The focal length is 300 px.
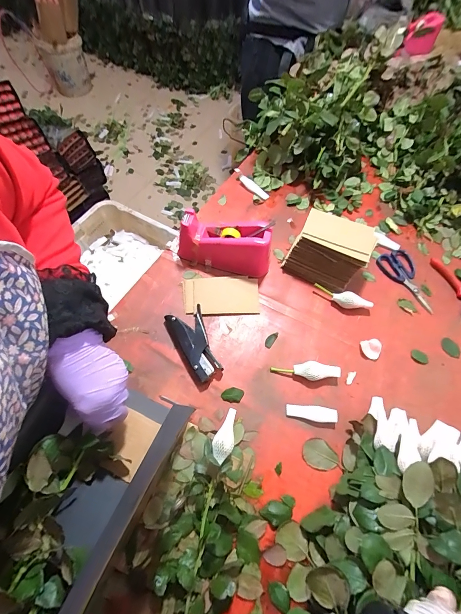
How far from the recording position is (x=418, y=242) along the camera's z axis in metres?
0.731

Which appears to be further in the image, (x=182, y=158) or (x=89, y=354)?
(x=182, y=158)

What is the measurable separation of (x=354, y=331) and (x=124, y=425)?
0.465 m

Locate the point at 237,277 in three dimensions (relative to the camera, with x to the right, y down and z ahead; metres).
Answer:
(0.016, -0.065, 0.655)

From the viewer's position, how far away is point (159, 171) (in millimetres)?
1896

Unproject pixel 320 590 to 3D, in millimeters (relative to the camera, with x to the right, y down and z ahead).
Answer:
(112, 353, 374)

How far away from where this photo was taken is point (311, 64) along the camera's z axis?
2.910ft

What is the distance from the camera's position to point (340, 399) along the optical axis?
553 mm

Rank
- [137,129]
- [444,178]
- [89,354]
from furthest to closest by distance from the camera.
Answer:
[137,129], [444,178], [89,354]

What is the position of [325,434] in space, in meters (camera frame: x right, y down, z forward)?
(0.164, 0.221, 0.518)

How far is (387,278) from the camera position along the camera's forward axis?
2.237 ft

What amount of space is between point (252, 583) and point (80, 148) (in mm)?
1714

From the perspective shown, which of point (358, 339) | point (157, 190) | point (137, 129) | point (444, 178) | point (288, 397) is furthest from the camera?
point (137, 129)

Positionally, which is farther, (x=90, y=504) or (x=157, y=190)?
(x=157, y=190)

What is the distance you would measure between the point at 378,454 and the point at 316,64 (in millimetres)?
1029

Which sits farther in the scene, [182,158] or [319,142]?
[182,158]

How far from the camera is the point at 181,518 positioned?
435 mm

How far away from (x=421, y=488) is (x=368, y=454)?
0.272 feet

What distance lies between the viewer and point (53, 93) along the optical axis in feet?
6.711

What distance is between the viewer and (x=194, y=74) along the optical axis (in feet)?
6.973

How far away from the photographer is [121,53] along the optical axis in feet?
7.147

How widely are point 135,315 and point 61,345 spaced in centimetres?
28.4

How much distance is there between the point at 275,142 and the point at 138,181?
1.342 metres
